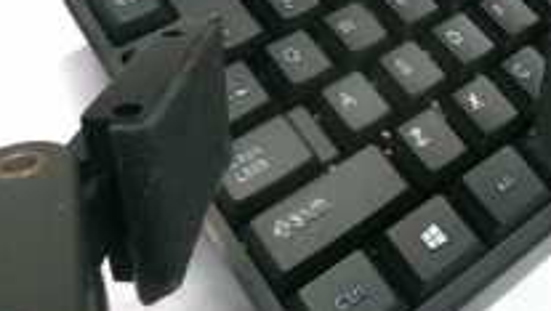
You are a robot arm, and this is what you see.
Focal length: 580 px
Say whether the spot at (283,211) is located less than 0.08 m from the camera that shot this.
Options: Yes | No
No
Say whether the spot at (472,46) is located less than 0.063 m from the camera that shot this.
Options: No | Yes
No
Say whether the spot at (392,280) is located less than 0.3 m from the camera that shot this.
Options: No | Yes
Yes
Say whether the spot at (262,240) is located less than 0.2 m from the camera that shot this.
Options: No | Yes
Yes
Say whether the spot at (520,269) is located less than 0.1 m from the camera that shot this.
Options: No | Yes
No
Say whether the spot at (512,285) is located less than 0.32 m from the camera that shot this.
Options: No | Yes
Yes
